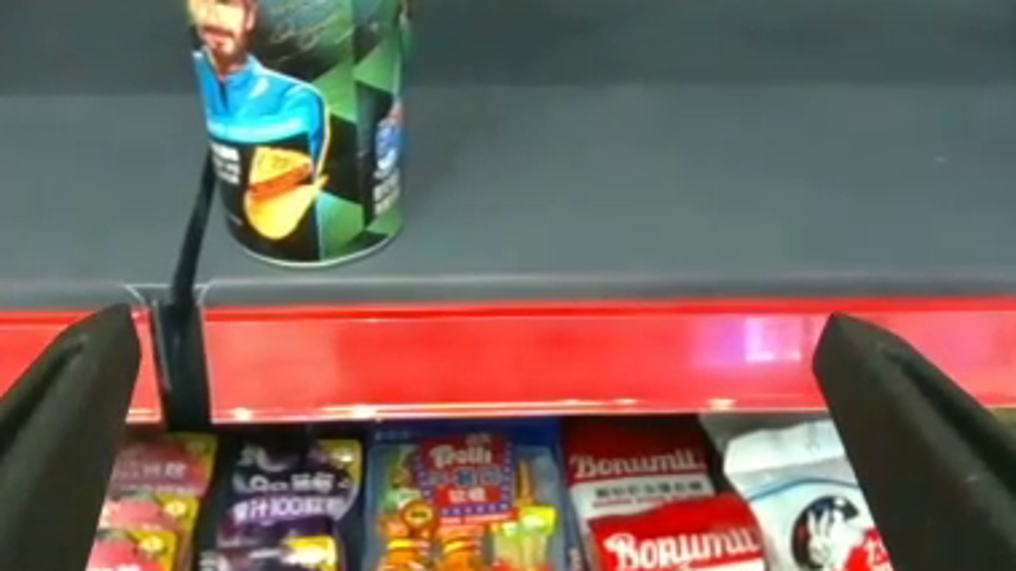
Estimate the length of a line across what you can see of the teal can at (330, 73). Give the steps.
Real size ≈ 6.4 cm
Opposite edges: (197, 73), (403, 73)
Apparent size = 403 − 197 = 206 px
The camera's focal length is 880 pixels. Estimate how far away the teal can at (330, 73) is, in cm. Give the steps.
Distance from the camera = focal length × real size / apparent size = 880 × 6.4 / 206 = 27.3 cm
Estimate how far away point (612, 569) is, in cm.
66.0
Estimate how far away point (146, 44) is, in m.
0.432
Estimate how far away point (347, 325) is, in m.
0.299
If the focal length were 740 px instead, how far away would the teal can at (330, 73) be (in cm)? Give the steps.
Distance from the camera = focal length × real size / apparent size = 740 × 6.4 / 206 = 23.0 cm
